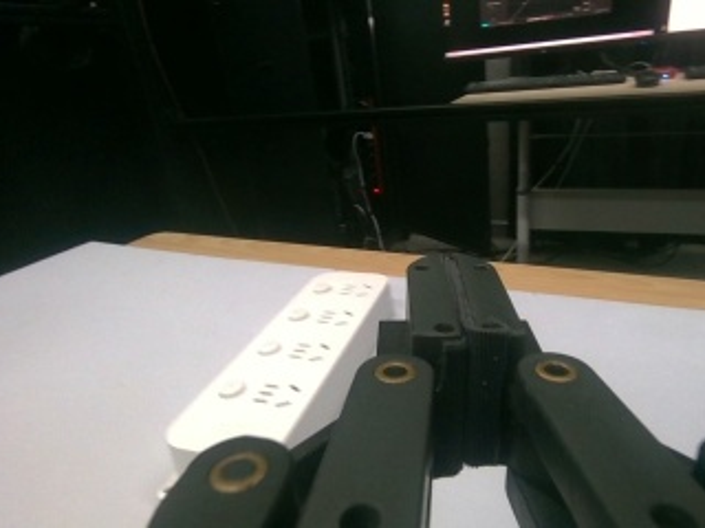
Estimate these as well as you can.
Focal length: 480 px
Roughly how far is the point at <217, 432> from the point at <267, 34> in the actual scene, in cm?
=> approx 149.8 centimetres
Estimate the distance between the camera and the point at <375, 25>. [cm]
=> It's 205.1 centimetres away.
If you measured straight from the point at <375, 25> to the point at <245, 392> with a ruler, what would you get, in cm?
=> Best guess: 209.3 centimetres.
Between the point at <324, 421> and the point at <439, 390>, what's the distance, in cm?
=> It comes to 21.7 centimetres.
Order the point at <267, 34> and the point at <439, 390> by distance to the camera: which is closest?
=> Pretty sure it's the point at <439, 390>.
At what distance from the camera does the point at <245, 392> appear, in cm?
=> I'd say 27.8 centimetres.
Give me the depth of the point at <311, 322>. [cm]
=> Estimated at 34.3 centimetres.
